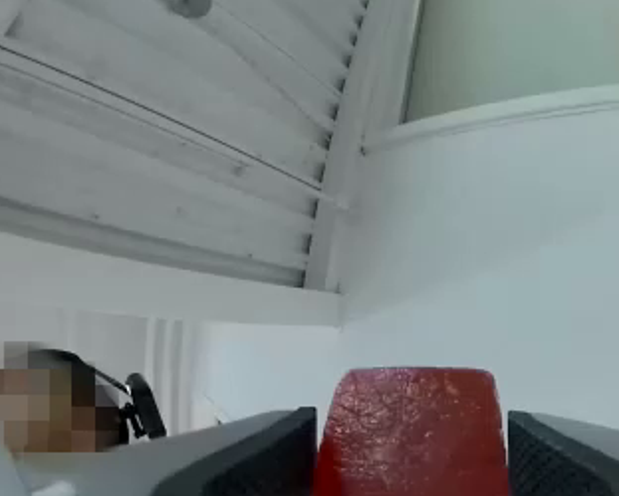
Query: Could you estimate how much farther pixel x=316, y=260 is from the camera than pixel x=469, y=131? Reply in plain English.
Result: Subtracting the depth of pixel x=469, y=131 from that of pixel x=316, y=260 gives 499 millimeters.
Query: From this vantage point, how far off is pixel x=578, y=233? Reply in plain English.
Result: The depth of pixel x=578, y=233 is 831 millimeters.
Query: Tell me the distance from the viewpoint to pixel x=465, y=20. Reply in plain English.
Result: From where the picture was taken, pixel x=465, y=20 is about 1784 millimeters away.
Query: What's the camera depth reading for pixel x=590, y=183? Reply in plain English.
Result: Looking through the camera, pixel x=590, y=183 is about 822 millimeters away.
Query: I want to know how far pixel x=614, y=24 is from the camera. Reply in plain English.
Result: In camera coordinates, pixel x=614, y=24 has a depth of 909 millimeters.
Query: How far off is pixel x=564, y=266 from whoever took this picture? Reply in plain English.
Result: From where the picture was taken, pixel x=564, y=266 is about 852 millimeters away.
